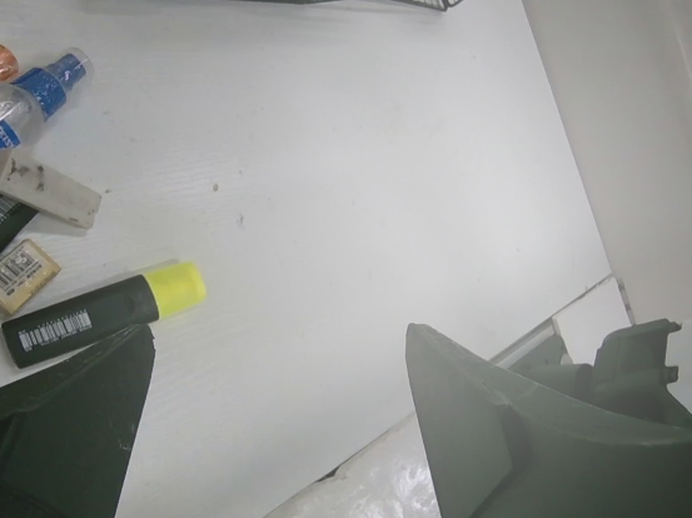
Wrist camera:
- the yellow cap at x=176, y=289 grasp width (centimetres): 3
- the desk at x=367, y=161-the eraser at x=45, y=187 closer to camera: eraser
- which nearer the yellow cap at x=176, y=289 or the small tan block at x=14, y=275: small tan block
